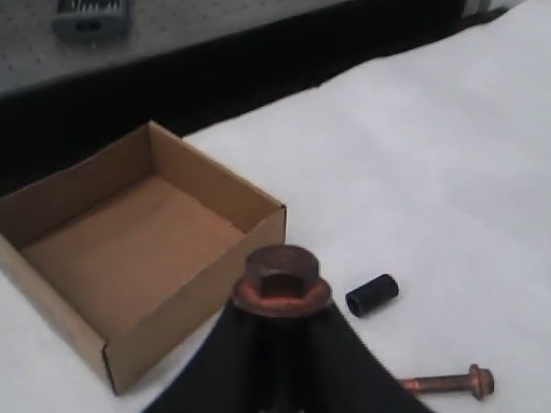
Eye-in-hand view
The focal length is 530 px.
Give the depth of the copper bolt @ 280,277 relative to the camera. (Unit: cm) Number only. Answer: 10.6
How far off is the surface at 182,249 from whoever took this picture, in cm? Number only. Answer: 39.7
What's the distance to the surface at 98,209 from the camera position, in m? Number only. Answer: 0.423
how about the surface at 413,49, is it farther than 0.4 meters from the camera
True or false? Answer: True
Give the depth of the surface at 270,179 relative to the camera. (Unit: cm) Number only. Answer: 46.2
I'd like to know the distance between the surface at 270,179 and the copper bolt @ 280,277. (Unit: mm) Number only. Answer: 358
